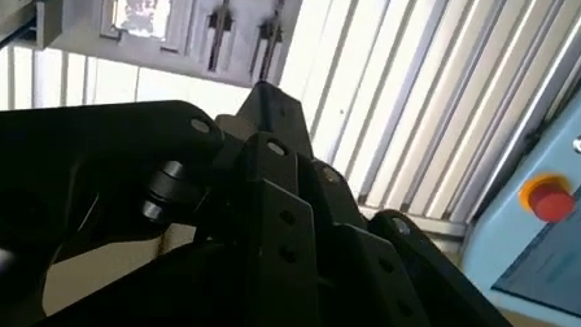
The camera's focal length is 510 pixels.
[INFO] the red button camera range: 38.2 cm
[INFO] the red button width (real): 2.9 cm
